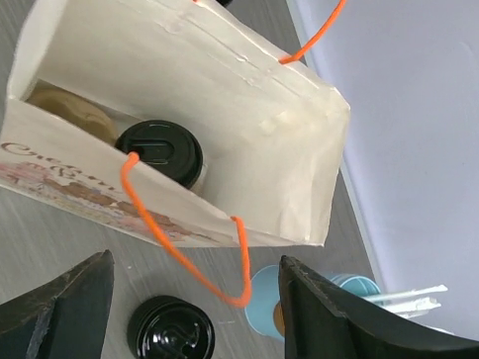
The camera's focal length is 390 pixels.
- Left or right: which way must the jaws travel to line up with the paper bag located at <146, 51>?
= left
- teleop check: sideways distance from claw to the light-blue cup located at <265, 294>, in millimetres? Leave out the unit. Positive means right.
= 88
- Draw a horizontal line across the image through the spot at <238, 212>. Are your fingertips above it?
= no
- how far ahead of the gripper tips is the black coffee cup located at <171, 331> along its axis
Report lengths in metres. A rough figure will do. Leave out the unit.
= 0.10
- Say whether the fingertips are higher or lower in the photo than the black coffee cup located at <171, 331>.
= higher
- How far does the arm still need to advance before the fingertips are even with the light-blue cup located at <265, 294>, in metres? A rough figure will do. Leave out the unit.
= 0.18
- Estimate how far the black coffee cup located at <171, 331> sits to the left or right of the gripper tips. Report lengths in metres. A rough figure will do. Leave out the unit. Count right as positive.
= -0.03
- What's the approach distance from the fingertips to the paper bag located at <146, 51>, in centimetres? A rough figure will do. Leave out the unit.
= 21
